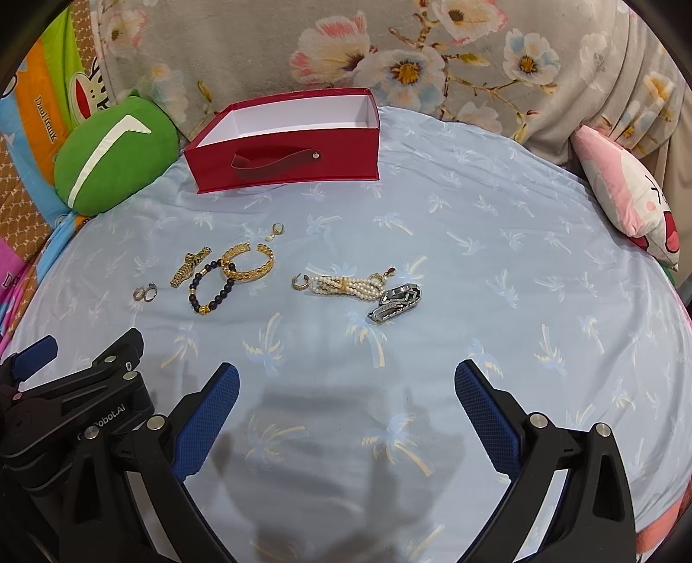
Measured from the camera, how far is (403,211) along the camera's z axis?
1.145ft

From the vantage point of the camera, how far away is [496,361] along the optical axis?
202 mm

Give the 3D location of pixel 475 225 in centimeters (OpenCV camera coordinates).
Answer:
(17.6, -9.0, 33.3)

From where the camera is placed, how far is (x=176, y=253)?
0.302 meters

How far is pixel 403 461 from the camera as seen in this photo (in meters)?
0.156

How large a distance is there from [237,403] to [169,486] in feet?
0.507

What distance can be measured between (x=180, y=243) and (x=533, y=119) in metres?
0.812

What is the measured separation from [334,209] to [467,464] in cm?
32.7

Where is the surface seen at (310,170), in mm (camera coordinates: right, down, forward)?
(-59, -192, 395)

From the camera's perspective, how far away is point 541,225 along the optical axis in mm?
345

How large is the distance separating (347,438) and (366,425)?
16 millimetres

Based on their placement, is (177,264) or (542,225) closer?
(177,264)

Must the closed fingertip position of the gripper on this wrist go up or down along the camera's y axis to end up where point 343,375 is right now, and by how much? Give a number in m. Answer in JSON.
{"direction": "down", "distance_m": 0.028}

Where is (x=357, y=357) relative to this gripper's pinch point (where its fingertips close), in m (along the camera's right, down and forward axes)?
(0.006, 0.016, 0.082)

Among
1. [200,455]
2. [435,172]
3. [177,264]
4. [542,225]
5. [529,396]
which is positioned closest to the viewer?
[200,455]

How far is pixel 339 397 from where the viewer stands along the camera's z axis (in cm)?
18.9

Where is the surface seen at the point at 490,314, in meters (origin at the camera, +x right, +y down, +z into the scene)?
(0.139, 0.023, 0.236)

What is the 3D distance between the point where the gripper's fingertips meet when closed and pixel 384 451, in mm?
85

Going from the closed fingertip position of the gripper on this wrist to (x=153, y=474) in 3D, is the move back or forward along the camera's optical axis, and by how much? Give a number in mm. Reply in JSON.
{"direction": "back", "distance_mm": 88}

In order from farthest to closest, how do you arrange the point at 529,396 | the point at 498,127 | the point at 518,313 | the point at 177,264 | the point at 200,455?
the point at 498,127
the point at 177,264
the point at 518,313
the point at 529,396
the point at 200,455

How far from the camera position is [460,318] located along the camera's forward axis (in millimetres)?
234

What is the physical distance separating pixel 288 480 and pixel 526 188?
59.1cm

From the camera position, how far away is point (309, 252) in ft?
0.967

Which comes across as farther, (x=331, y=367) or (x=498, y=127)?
(x=498, y=127)

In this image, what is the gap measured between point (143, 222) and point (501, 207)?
61.1 centimetres

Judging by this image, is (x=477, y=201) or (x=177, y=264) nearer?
(x=177, y=264)

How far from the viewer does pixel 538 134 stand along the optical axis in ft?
1.566
